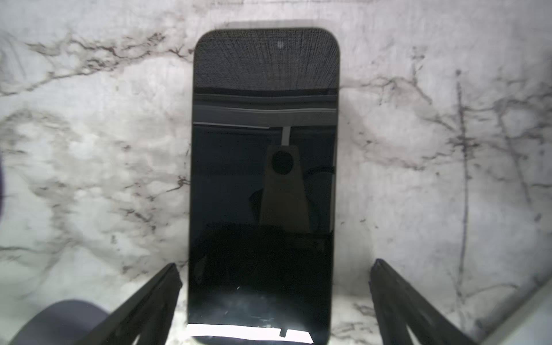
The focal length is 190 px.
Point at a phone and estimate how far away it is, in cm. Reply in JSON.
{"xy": [264, 149], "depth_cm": 9.6}
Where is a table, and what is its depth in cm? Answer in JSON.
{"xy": [89, 149], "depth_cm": 10.8}
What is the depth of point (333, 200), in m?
0.093
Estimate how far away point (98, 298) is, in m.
0.107
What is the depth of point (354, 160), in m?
0.099
